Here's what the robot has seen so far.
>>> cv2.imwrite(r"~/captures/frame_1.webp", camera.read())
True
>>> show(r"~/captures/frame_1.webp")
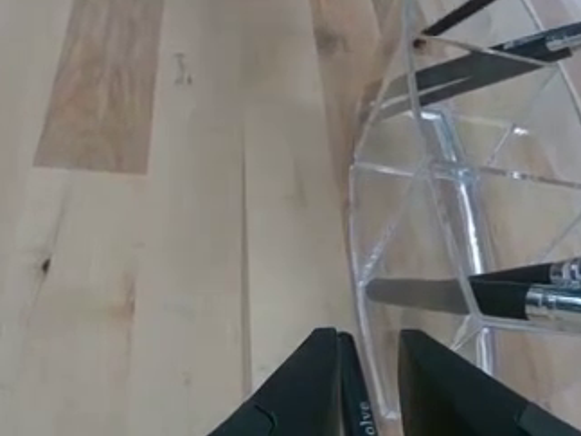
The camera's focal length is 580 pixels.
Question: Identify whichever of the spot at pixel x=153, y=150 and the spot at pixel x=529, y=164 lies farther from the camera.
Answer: spot at pixel x=529, y=164

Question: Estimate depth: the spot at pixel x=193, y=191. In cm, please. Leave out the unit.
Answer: 25.9

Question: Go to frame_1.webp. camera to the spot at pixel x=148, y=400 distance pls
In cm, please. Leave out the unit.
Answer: 19.9

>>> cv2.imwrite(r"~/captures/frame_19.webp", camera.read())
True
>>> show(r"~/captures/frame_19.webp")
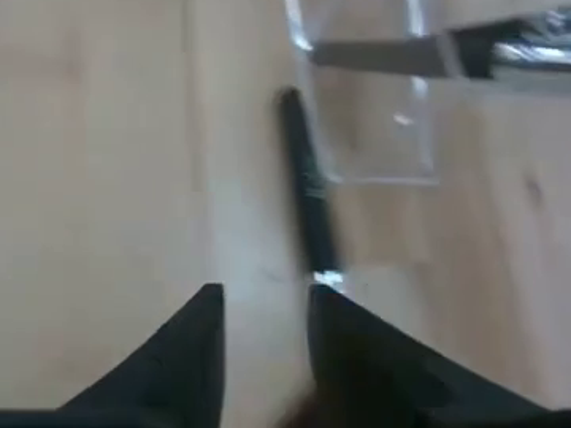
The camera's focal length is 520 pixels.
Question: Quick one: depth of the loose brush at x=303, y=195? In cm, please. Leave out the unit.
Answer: 19.8

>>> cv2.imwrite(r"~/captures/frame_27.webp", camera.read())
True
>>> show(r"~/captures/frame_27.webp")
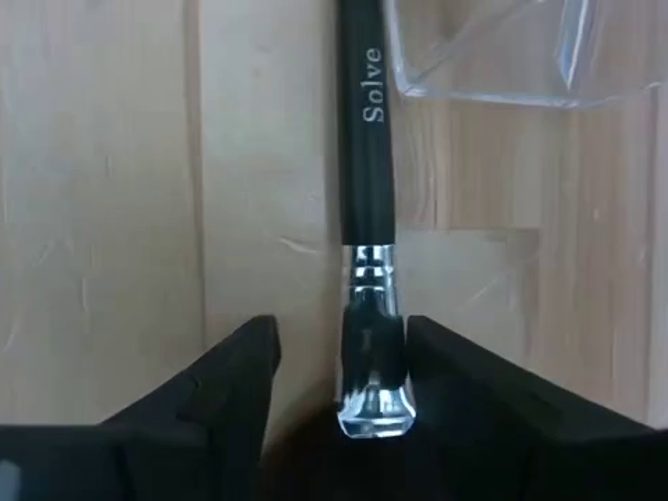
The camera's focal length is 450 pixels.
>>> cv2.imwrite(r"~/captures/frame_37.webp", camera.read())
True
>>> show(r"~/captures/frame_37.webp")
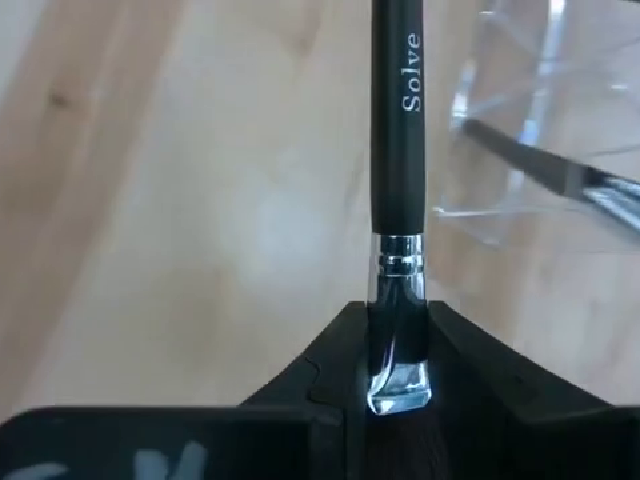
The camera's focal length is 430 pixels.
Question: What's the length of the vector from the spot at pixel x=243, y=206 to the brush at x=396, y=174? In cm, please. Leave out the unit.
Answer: 9.8

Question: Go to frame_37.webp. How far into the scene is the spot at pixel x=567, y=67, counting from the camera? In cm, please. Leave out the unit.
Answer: 27.3

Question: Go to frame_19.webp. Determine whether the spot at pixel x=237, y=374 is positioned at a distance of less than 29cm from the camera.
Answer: yes

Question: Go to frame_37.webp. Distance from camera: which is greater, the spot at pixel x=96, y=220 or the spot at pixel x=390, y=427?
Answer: spot at pixel x=96, y=220

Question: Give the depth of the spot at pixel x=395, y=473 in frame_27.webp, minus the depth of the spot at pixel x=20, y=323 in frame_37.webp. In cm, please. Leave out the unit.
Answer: -4.5

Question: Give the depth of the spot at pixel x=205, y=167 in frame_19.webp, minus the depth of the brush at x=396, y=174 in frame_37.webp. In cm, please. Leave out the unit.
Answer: 9.1

